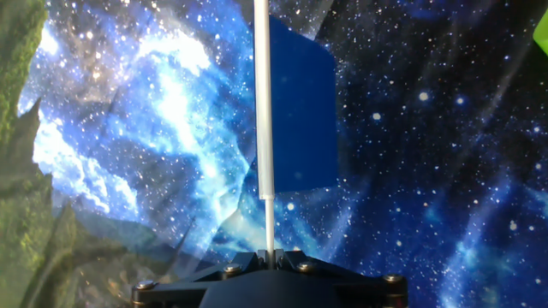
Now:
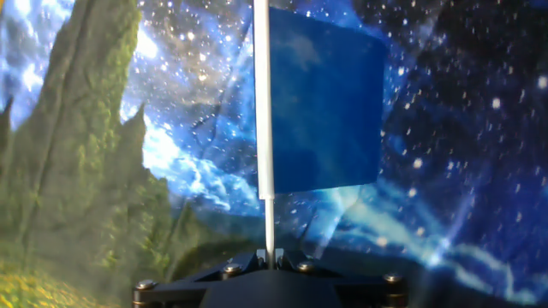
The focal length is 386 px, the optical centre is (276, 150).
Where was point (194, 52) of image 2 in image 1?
[91, 51]
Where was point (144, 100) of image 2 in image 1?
[41, 95]
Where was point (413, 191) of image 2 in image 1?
[291, 205]
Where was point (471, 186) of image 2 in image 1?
[348, 204]
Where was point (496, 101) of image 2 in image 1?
[376, 113]
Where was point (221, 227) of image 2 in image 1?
[99, 230]
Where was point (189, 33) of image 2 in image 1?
[88, 33]
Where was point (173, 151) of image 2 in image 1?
[61, 147]
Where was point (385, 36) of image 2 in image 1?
hidden
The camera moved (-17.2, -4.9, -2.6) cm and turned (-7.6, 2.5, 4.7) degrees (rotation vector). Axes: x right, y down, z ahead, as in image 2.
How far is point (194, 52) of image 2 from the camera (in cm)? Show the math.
In image 1: (91, 51)
Lens distortion: small
Without the rotation = (91, 51) rotated by (7.6, -2.5, -4.7) degrees = (51, 9)
Shift in x = 51 − 194 = -143 px
Pixels from centre = 51 − 276 = -225 px
Depth = (focal length × move right − pixels from centre × move ahead) / shift = (386 × (-17.2) − (-225) × (-2.6)) / (-143) = (-6639.2 − 585) / (-143) = -7224.2 / (-143) = 50.5 cm
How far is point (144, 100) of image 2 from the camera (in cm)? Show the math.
In image 1: (41, 95)
Lens distortion: small
Without the rotation = (41, 95) rotated by (7.6, -2.5, -4.7) degrees = (5, 61)
Shift in x = 5 − 144 = -139 px
Pixels from centre = 5 − 276 = -271 px
Depth = (focal length × move right − pixels from centre × move ahead) / shift = (386 × (-17.2) − (-271) × (-2.6)) / (-139) = (-6639.2 − 704.6) / (-139) = -7343.8 / (-139) = 52.8 cm
